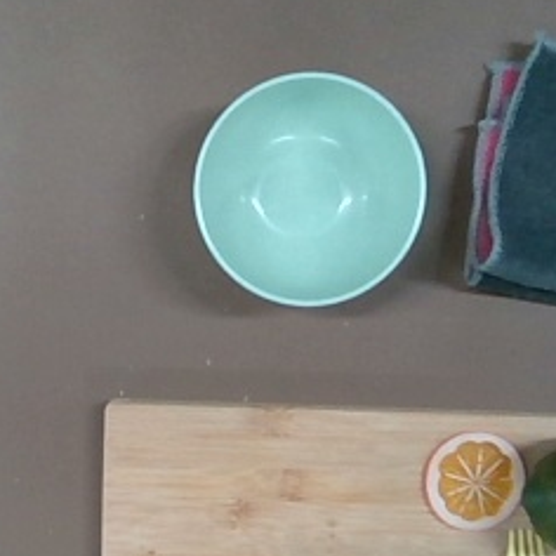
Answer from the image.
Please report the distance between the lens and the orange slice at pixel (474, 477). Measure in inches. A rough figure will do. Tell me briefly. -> Approximately 21 inches.
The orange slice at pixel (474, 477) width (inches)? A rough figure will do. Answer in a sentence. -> I'd say 2 inches.
